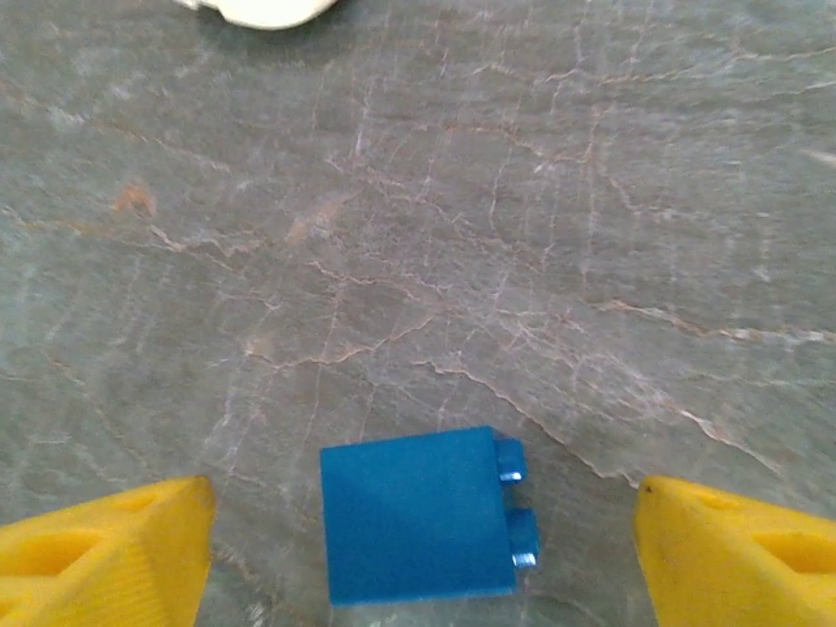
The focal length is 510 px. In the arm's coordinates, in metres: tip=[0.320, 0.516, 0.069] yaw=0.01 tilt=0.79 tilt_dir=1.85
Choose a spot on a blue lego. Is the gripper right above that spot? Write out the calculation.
Blue lego: at (416, 529)
Spot straight below the gripper: (439, 498)
Offset right in the image ≈ -0.005 m
Offset up in the image ≈ -0.007 m
Image right, in the arm's axes = (cos(yaw), sin(yaw)) = (cos(0.01), sin(0.01)) = (1.000, 0.010)
Image up, in the arm's axes = (-sin(yaw), cos(yaw)) = (-0.010, 1.000)
Move = offset right × image right + offset up × image up = -0.005 × (1.000, 0.010) + (-0.007) × (-0.010, 1.000) = (-0.005, -0.007) m
New position = tip + move = (0.320, 0.516) + (-0.005, -0.007) = (0.315, 0.509) m
Distance to move = √((-0.005)² + (-0.007)²) = 0.009 m
Lined up (within 0.02 m)? 0.009 < 0.02, so yes
